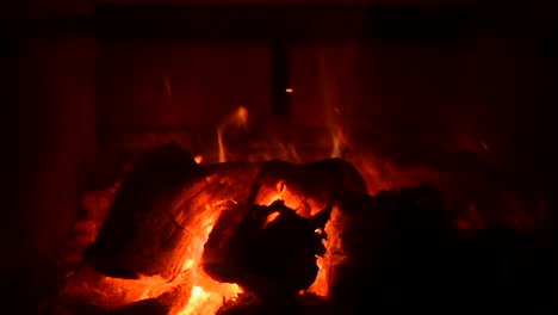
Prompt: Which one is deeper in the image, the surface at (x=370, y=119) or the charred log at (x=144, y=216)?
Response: the surface at (x=370, y=119)

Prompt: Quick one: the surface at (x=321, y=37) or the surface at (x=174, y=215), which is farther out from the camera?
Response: the surface at (x=321, y=37)

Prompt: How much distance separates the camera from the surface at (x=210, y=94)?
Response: ~103.7 cm

